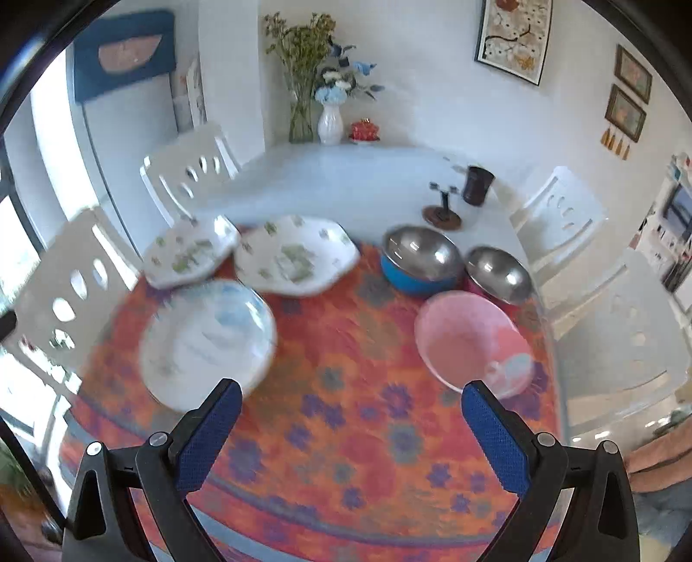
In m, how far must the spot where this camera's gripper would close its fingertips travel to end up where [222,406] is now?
0.064

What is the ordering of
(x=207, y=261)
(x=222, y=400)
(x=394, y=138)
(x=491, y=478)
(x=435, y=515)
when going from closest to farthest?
(x=222, y=400), (x=435, y=515), (x=491, y=478), (x=207, y=261), (x=394, y=138)

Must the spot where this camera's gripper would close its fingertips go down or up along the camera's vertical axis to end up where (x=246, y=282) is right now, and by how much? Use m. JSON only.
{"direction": "up", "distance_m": 0.072}

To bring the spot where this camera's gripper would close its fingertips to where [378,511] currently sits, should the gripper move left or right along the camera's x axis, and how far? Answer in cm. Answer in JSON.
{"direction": "right", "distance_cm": 3.0}

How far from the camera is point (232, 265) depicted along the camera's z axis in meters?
0.418

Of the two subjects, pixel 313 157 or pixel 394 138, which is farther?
pixel 394 138

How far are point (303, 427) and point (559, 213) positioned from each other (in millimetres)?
936

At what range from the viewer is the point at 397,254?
0.396m

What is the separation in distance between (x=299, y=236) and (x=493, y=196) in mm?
610

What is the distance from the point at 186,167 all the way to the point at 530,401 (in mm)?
921

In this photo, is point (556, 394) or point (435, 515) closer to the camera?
point (435, 515)

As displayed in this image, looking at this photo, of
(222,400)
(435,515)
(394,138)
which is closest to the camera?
(222,400)

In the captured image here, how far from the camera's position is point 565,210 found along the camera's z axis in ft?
1.991

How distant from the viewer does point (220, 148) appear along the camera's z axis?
2.266ft

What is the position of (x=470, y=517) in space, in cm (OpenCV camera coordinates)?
(13.6, 23.5, 20.2)

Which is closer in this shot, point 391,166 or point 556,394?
point 556,394

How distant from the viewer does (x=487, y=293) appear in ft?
1.078

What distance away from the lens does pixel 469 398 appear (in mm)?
99

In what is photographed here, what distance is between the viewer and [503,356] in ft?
0.957

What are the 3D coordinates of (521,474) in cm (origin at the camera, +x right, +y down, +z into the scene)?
(5.1, 5.0, 5.4)

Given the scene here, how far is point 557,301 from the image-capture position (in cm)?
59.7

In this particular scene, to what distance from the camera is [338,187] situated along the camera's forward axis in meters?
0.617

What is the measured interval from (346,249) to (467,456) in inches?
13.47

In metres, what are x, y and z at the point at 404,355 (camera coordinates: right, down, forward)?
(0.072, 0.062, 0.333)

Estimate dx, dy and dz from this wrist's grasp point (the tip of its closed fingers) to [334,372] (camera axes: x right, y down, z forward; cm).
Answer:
(-1.8, 4.3, 18.7)

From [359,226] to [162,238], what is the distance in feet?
1.318

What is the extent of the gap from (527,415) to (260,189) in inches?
28.69
